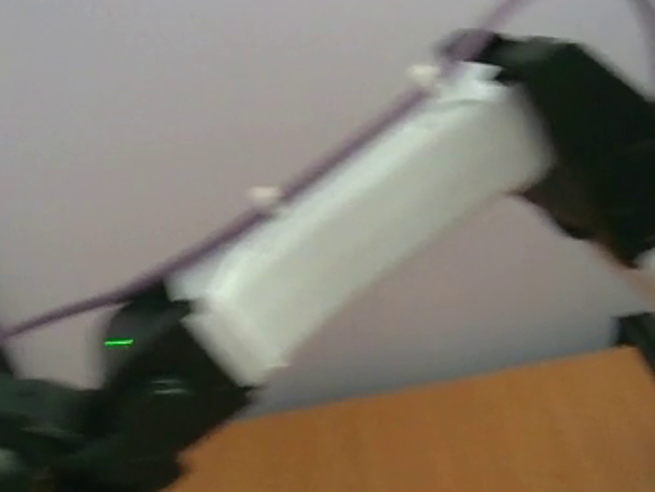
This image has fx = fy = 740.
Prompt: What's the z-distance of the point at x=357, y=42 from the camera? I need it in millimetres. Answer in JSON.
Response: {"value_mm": 739}

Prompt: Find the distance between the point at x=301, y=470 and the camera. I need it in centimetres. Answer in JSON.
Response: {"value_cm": 74}

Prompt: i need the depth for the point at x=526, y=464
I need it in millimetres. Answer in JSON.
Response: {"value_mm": 673}

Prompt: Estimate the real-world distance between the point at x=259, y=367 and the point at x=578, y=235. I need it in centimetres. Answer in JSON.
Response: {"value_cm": 18}

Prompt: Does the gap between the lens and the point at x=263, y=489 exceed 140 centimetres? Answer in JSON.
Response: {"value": false}

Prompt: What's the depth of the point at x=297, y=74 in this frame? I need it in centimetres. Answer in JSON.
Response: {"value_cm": 75}

